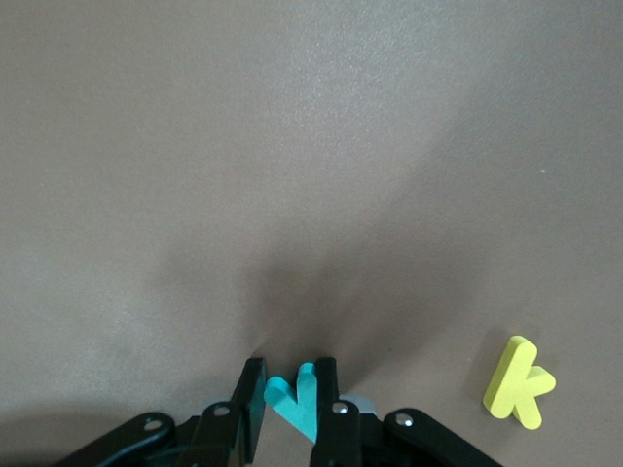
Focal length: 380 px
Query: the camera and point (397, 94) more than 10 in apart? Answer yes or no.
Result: no
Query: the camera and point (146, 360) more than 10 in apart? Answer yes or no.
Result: no
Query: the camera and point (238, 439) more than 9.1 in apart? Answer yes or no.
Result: no
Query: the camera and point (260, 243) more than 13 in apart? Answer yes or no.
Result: no
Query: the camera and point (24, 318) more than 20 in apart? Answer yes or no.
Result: no
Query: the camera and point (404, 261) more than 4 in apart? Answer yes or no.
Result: yes
